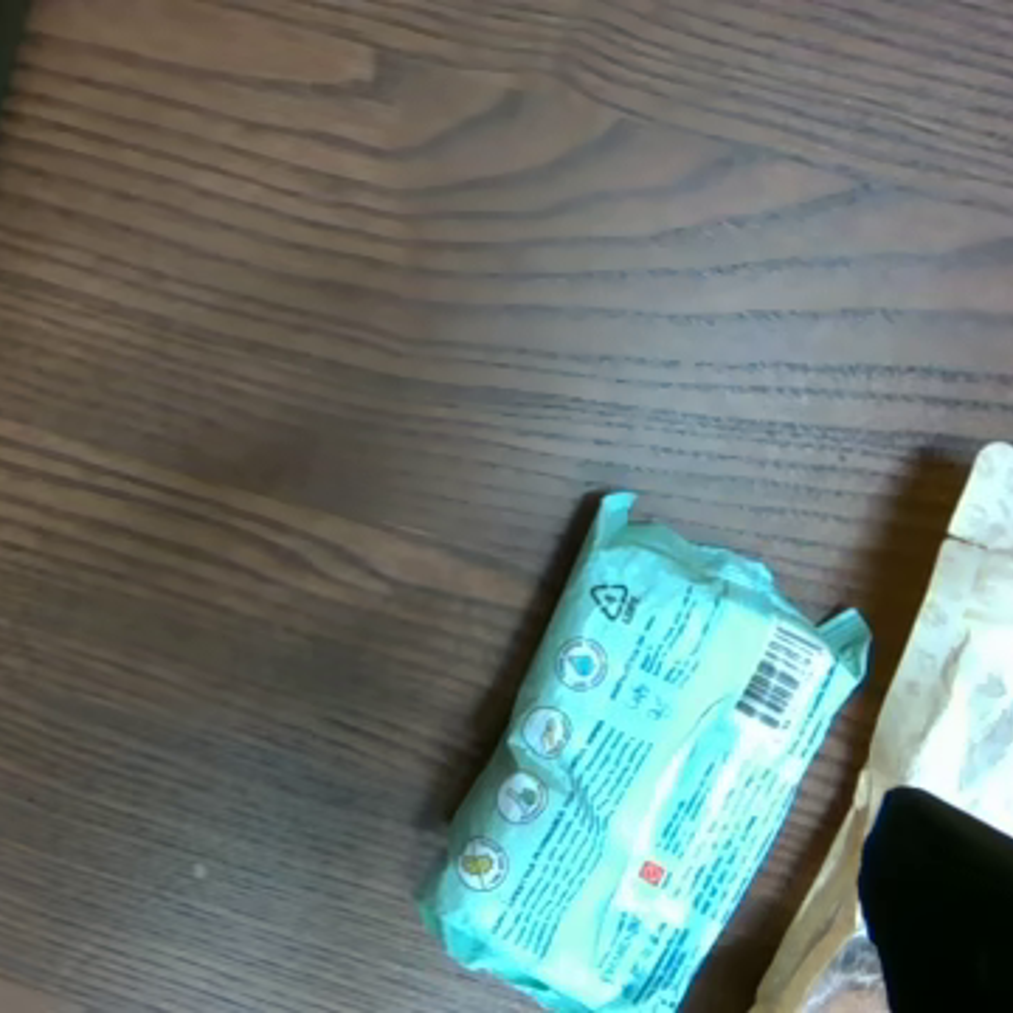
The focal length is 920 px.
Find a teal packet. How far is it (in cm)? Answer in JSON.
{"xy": [687, 687], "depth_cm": 22.6}
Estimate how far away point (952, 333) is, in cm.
23.8
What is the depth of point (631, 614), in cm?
22.4
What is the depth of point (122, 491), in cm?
25.6
